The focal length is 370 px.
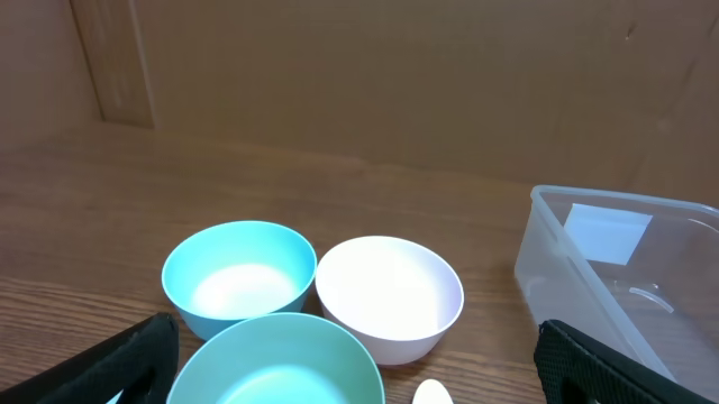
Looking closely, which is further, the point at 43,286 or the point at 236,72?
the point at 236,72

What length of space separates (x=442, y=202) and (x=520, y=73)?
0.22 m

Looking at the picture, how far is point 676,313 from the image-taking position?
0.36 metres

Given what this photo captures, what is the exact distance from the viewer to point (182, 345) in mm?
277

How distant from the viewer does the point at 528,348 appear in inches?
12.08

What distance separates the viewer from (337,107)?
1.911 ft

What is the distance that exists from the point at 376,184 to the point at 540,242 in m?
0.26

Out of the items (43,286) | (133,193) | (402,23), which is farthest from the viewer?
(402,23)

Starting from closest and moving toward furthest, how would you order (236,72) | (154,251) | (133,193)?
1. (154,251)
2. (133,193)
3. (236,72)

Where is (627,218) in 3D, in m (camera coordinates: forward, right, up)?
(0.360, 0.265, -0.015)

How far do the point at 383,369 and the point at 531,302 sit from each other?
6.43 inches

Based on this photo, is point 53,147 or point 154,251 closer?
point 154,251

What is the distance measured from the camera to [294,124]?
60.5 cm

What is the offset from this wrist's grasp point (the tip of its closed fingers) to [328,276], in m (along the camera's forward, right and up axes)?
(0.217, -0.027, -0.029)

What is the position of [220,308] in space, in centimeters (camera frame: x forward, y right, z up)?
(31.1, -12.0, -8.9)

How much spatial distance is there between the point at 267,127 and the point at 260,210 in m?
0.22

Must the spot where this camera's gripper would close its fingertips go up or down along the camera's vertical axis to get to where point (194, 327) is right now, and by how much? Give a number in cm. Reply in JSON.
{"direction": "down", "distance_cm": 5.5}

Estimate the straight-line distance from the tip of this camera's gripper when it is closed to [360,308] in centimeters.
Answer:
23.7

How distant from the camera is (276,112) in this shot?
600 millimetres

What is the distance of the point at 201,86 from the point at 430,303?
1.656 feet

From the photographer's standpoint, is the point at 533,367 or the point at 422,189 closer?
the point at 533,367

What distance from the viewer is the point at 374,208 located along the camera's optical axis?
483 millimetres

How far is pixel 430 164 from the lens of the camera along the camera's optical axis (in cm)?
61.2

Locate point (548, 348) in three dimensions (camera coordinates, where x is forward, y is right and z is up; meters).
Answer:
(0.090, 0.047, -0.036)

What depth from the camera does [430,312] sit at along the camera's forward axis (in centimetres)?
31.8

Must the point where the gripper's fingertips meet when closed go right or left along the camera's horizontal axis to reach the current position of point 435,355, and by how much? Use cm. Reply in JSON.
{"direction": "right", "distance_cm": 6.1}

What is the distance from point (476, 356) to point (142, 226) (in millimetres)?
364
